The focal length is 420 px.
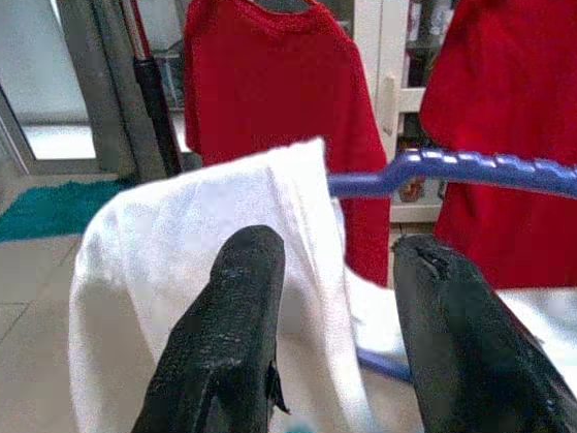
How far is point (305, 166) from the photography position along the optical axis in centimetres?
12.4

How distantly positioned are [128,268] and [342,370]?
0.079 m

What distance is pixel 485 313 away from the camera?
0.066 metres

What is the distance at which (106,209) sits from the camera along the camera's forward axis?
0.143m

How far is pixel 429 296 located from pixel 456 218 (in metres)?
0.613

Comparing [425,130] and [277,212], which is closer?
[277,212]

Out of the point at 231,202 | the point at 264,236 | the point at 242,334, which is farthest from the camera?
the point at 231,202

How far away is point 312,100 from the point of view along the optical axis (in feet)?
1.404

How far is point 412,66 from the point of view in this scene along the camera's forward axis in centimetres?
102.4

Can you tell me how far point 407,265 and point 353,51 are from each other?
0.320 metres

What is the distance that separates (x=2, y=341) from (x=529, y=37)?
1.209 m

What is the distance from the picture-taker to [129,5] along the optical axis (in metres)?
0.459

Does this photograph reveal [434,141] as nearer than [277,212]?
No

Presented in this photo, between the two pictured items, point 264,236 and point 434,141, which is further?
point 434,141

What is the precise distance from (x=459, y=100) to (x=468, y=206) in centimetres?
15.2

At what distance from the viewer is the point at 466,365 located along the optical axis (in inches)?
2.47

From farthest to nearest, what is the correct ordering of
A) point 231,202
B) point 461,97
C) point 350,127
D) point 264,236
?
point 461,97, point 350,127, point 231,202, point 264,236

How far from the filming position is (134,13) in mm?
467

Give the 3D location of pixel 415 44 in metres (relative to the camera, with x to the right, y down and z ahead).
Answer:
(0.307, -0.413, 1.001)

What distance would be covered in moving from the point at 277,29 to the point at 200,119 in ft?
0.720

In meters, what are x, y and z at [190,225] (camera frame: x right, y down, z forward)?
(-0.032, 0.003, 0.140)

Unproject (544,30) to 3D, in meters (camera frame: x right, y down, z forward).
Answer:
(0.293, -0.213, 0.467)

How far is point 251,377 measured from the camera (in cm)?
6.1
